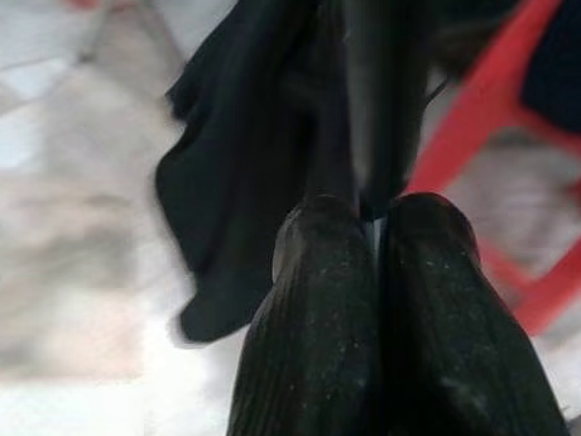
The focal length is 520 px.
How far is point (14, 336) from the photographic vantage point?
80.4 centimetres

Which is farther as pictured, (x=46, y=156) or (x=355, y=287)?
(x=46, y=156)

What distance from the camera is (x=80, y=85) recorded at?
3.284 ft

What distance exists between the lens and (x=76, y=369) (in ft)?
2.561

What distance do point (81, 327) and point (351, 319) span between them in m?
0.829

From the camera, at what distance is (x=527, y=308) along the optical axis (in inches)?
31.19

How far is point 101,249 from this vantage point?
861mm

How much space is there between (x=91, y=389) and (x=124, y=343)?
7.5 cm

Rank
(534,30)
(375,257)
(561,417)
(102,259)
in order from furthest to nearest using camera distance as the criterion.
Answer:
(102,259), (534,30), (375,257), (561,417)

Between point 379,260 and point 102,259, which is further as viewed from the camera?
point 102,259

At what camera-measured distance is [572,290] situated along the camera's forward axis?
0.706 metres

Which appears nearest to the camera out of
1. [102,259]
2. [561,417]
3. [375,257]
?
[561,417]

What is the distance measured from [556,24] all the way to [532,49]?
4.0cm

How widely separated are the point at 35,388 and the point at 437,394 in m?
0.836

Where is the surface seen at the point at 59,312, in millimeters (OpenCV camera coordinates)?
(-354, 145, 819)

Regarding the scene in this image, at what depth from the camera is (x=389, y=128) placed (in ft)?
0.254

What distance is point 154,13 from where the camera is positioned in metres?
0.752

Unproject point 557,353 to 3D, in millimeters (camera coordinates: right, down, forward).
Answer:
(445, 225, 821)

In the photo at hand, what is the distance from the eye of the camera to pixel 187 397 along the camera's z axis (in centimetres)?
76.9

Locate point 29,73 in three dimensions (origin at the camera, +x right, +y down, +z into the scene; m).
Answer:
(-0.504, -0.281, 1.004)

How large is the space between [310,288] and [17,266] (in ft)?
2.950

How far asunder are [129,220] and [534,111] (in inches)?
25.79

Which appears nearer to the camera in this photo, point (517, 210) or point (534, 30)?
point (534, 30)
